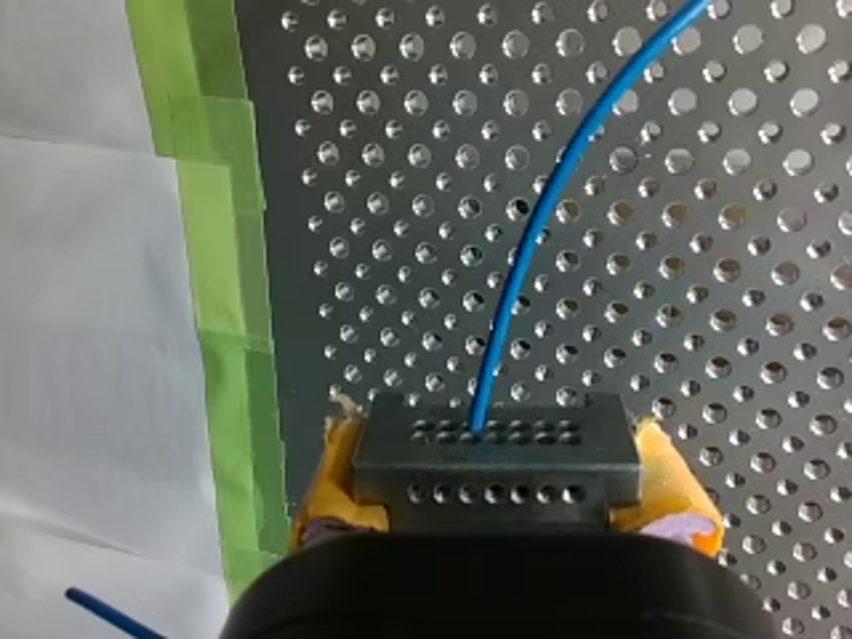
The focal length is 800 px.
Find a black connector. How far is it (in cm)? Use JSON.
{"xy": [493, 445], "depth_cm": 12.8}
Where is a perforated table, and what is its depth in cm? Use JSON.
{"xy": [818, 291], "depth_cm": 29.4}
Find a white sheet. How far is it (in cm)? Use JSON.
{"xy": [35, 331], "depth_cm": 43.2}
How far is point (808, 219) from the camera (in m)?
0.285
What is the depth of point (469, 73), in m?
0.299
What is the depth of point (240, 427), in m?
0.401
